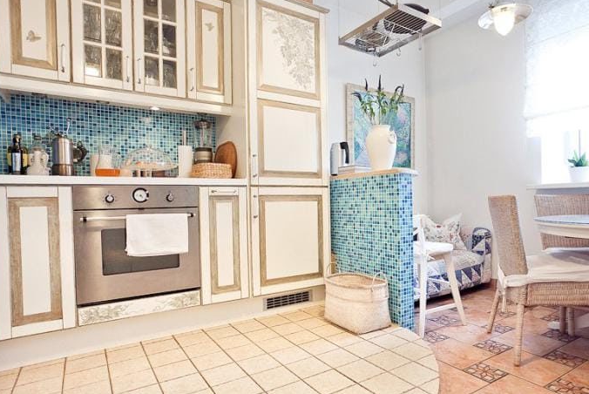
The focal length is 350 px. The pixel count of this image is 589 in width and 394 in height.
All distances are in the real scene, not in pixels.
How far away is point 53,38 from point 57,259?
4.08 feet

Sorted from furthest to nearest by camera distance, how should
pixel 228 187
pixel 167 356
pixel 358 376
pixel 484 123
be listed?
1. pixel 484 123
2. pixel 228 187
3. pixel 167 356
4. pixel 358 376

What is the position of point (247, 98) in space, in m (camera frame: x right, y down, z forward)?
(-0.32, -0.67, 2.42)

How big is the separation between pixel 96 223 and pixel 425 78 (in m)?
3.89

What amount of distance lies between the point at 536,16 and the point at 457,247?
2283 millimetres

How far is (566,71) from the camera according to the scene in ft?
9.60

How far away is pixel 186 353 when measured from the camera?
1906mm

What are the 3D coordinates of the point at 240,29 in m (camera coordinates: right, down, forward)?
(-0.37, -1.16, 2.46)

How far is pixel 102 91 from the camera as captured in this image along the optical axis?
221 cm

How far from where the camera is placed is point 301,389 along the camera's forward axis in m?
1.50

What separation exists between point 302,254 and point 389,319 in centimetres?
75

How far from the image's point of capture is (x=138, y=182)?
207 cm

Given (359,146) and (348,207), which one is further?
(359,146)

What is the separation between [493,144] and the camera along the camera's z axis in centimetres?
353

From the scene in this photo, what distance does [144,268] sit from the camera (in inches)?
83.2

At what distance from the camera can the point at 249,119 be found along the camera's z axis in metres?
2.43

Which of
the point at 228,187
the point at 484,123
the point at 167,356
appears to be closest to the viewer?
the point at 167,356

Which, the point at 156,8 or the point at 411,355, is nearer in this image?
the point at 411,355

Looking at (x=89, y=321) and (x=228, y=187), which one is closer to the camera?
(x=89, y=321)

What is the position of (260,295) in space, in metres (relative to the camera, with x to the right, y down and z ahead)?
(-0.23, 0.68, 2.43)

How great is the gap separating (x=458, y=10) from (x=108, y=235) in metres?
3.62

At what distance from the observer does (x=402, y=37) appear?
2.49m

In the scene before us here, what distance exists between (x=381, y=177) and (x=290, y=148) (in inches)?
27.3
